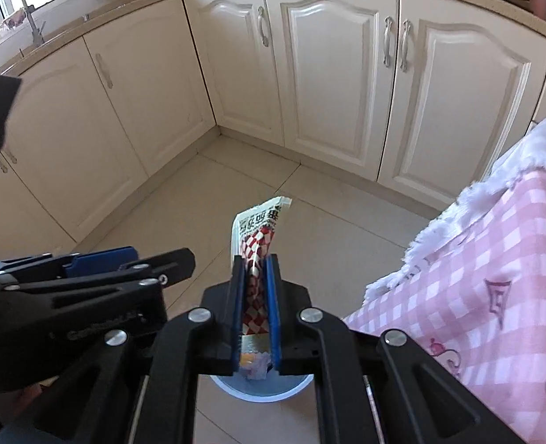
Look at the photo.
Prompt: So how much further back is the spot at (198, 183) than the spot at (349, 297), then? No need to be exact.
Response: approximately 368 millimeters

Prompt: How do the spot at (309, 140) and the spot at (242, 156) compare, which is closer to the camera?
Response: the spot at (309, 140)

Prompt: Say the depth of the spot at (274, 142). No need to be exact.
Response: approximately 1142 millimeters

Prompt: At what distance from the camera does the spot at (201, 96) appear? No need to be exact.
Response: approximately 1125 millimeters

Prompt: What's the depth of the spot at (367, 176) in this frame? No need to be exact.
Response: approximately 957 millimeters

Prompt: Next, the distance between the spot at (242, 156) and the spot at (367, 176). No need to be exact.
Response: approximately 587 millimeters

